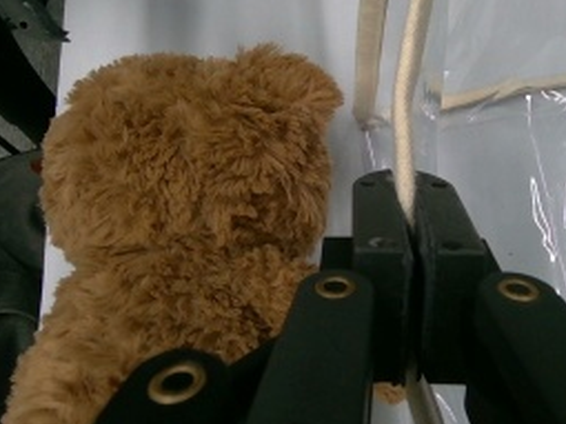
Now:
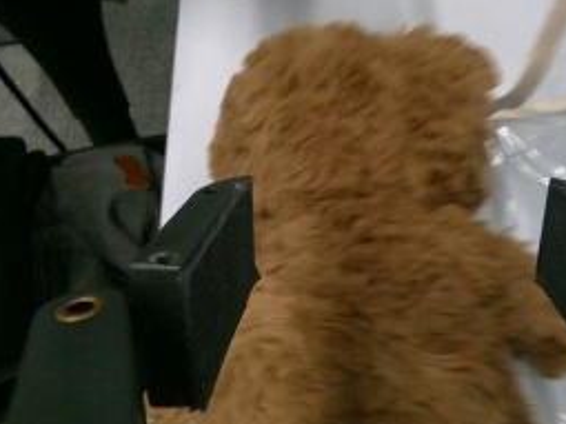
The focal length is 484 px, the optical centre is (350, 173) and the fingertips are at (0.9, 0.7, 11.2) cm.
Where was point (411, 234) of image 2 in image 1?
[204, 287]
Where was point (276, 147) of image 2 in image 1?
[76, 201]
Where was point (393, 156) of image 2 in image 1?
[187, 207]
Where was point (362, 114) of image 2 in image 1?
[157, 163]
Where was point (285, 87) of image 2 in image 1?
[82, 138]
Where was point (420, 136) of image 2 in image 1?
[221, 181]
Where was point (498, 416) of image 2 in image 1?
out of view
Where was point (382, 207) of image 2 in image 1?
[177, 260]
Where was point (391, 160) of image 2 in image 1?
[185, 211]
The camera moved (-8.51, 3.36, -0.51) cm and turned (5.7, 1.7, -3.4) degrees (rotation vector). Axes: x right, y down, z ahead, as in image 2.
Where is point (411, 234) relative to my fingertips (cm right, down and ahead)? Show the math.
In image 1: (204, 287)
Lens distortion: small
Corrected for the turn = (204, 287) rotated by (-5.7, -1.7, 3.4) degrees = (176, 331)
Disparity in x = 176 − 411 = -235 px
Pixels from centre = 176 − 350 = -174 px
Depth = (focal length × move right − pixels from centre × move ahead) ÷ disparity = (484 × (-8.51) − (-174) × (-0.51)) ÷ (-235) = (-4118.84 − 88.74) ÷ (-235) = -4207.58 ÷ (-235) = 17.9 cm
Right of the camera = (x − centre x) × depth ÷ focal length = (411 − 350) × 17.9 ÷ 484 = 2.3 cm
Down from the camera = (y − centre y) × depth ÷ focal length = (234 − 173) × 17.9 ÷ 484 = 2.3 cm
From the fingertips = (right, down, depth) − fingertips = (2.3, 2.3, 17.9) − (0.9, 0.7, 11.2) = (1.4, 1.6, 6.7) cm
Between the fingers? no
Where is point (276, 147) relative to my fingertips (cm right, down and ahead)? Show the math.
In image 1: (76, 201)
Lens distortion: small
Corrected for the turn = (76, 201) rotated by (-5.7, -1.7, 3.4) degrees = (51, 233)
Disparity in x = 51 − 276 = -225 px
Pixels from centre = 51 − 350 = -299 px
Depth = (focal length × move right − pixels from centre × move ahead) ÷ disparity = (484 × (-8.51) − (-299) × (-0.51)) ÷ (-225) = (-4118.84 − 152.49) ÷ (-225) = -4271.33 ÷ (-225) = 19.0 cm
Right of the camera = (x − centre x) × depth ÷ focal length = (276 − 350) × 19.0 ÷ 484 = -2.9 cm
Down from the camera = (y − centre y) × depth ÷ focal length = (147 − 173) × 19.0 ÷ 484 = -1.0 cm
From the fingertips = (right, down, depth) − fingertips = (-2.9, -1.0, 19.0) − (0.9, 0.7, 11.2) = (-3.8, -1.7, 7.8) cm
Between the fingers? no
